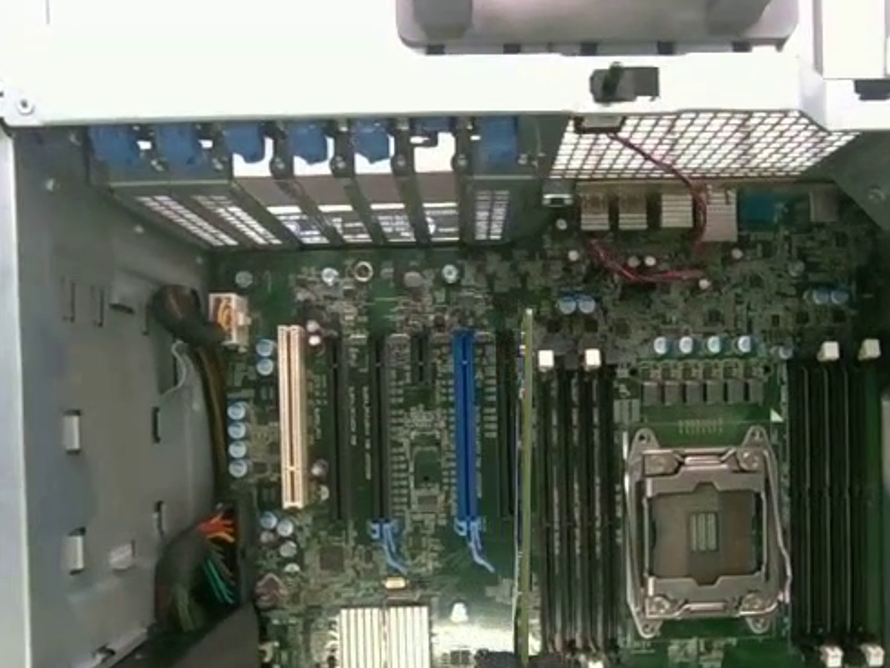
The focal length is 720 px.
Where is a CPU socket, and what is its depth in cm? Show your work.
Pixel: (703, 527)
Edge pixels: (706, 450), (708, 617)
Size in pixels = √((708 - 706)² + (617 - 450)²) = 167 px
Physical size ≈ 8.2 cm
Depth = focal length × physical size / size in pixels = 720 × 8.2 / 167 = 35.4 cm
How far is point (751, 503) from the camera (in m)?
0.350
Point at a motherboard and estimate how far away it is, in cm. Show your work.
Pixel: (692, 474)
Edge pixels: (240, 494), (877, 483)
Size in pixels = √((877 - 240)² + (494 - 483)²) = 637 px
Physical size ≈ 31.1 cm
Depth = focal length × physical size / size in pixels = 720 × 31.1 / 637 = 35.2 cm
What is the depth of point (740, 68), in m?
0.200
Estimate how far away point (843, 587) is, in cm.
35.2
